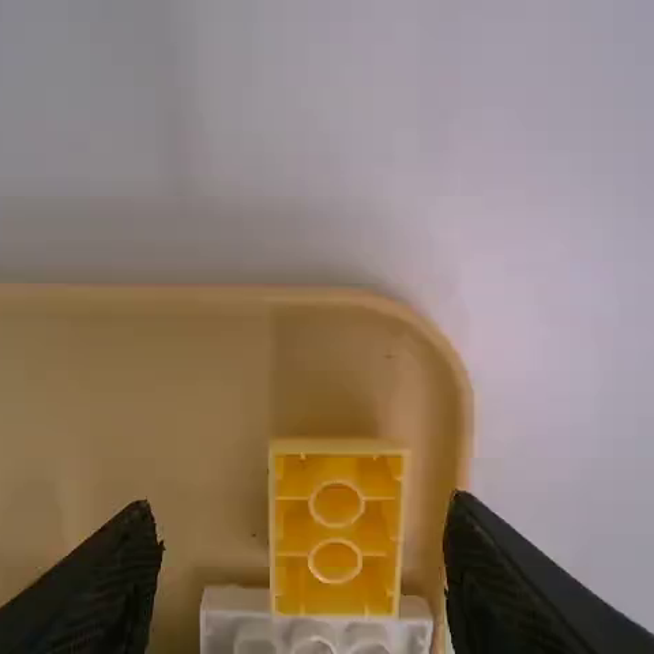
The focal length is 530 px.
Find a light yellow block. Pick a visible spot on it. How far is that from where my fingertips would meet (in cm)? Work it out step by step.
Where the fingertips would meet: at (300, 525), depth ~ 9.5 cm
Light yellow block: at (335, 489), depth ~ 13.3 cm
Ahead = object depth - fingertip depth = 13.3 - 9.5 = 3.8 cm
Right of the fingertips ~ 0.9 cm
Down from the fingertips ~ 0.5 cm
Distance = sqrt(ahead**2 + right**2 + down**2) = sqrt(3.8**2 + 0.9**2 + 0.5**2) = 3.9 cm
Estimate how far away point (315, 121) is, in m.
0.13
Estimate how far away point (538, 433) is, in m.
0.15
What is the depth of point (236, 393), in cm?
14.9
